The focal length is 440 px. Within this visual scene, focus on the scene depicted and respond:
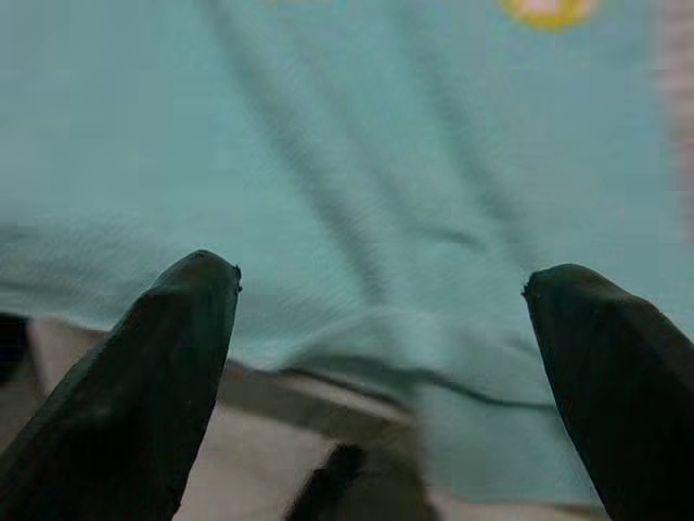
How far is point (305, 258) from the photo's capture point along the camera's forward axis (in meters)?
0.18

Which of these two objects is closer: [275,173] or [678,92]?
[275,173]

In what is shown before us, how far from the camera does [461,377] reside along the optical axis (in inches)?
6.30

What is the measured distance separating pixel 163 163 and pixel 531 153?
16.5 cm

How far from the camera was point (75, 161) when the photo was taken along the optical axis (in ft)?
0.61

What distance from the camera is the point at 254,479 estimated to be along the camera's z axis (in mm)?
565

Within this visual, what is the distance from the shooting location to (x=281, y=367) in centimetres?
18.4

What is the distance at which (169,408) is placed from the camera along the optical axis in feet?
0.22

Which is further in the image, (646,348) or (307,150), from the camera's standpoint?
(307,150)

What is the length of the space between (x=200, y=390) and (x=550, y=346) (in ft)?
0.24

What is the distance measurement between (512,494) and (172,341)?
15.5cm

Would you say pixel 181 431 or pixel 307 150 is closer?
pixel 181 431

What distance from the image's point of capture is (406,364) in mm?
160

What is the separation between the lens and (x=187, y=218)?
0.594 feet

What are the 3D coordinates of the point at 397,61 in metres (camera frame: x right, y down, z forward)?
(0.023, -0.094, 0.210)

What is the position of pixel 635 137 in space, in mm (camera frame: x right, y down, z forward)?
(140, -58, 213)

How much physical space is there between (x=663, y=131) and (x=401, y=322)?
17.1cm

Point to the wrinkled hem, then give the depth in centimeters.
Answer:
(370, 327), 16.8 centimeters
